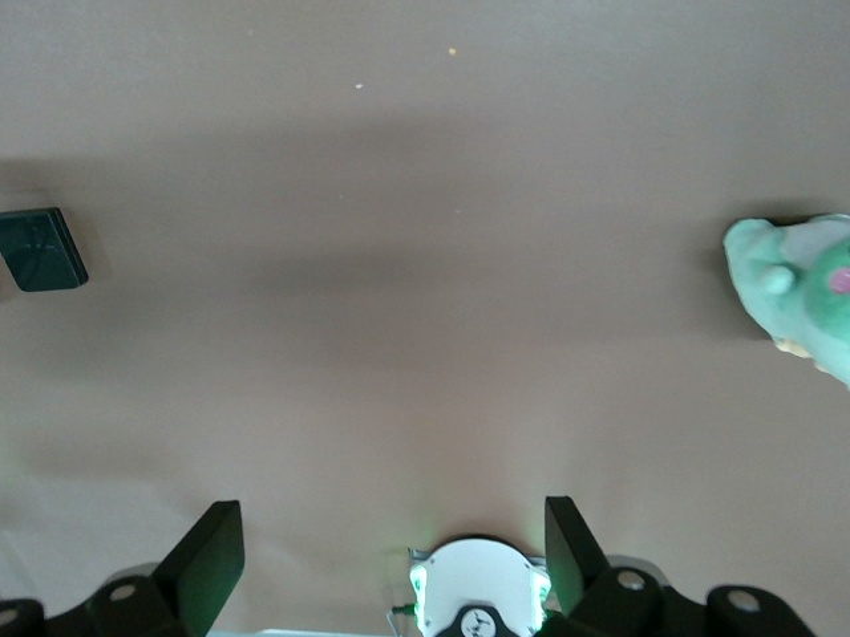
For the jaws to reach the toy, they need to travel 11 in right, 3 in up and 9 in forward.
